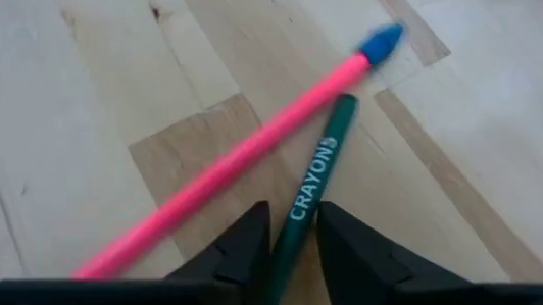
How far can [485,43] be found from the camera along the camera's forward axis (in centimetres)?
11.4

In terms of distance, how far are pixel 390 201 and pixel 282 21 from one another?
0.065 metres

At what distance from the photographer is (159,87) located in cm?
9.6

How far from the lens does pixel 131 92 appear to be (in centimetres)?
9.5

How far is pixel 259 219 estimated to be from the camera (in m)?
0.086

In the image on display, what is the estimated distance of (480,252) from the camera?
0.092m

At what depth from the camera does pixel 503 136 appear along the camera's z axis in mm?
105

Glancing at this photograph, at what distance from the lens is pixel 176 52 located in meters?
0.100

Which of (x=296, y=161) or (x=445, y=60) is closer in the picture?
(x=296, y=161)

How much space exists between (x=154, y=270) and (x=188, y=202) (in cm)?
1.8

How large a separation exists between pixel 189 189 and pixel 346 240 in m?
0.041

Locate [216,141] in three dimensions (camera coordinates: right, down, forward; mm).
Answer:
(-16, -3, 94)

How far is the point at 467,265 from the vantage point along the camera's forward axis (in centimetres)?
9.1

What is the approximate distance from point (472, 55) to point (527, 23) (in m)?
0.027

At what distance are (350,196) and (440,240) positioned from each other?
2.9cm

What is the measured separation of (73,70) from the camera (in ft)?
0.311

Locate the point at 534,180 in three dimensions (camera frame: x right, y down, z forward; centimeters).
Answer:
(8.1, 0.9, 10.2)

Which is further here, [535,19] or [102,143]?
[535,19]

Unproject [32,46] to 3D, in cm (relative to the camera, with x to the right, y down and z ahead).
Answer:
(-7.0, -3.1, 9.5)

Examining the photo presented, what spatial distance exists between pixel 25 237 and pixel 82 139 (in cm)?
2.8

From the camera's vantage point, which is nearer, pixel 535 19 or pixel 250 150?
pixel 250 150
